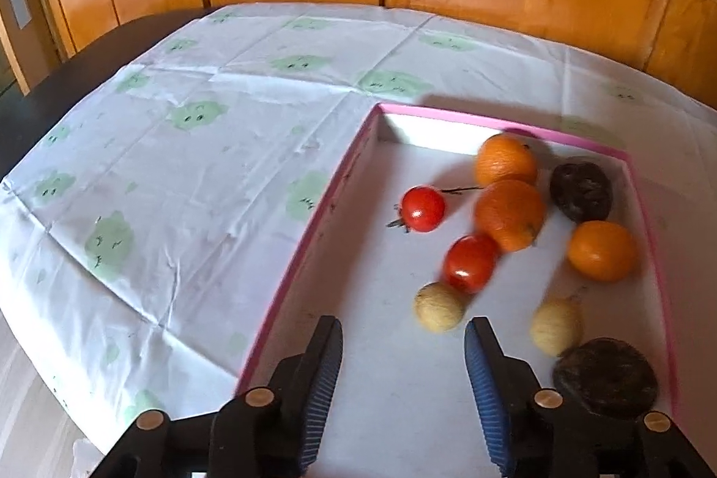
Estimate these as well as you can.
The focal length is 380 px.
> Would you say the small round yellow fruit near (440, 306) is narrower than 3.6 cm?
A. Yes B. No
A.
> In relation to the yellow-green fruit near (558, 325), is the red tomato near (423, 204) right or left in the image?
A. left B. right
A.
> Can you confirm whether the red tomato near (423, 204) is wider than 5 cm?
A. No B. Yes
A.
> is the small round yellow fruit near (440, 306) left or right of the yellow-green fruit near (558, 325) in this picture?
A. right B. left
B.
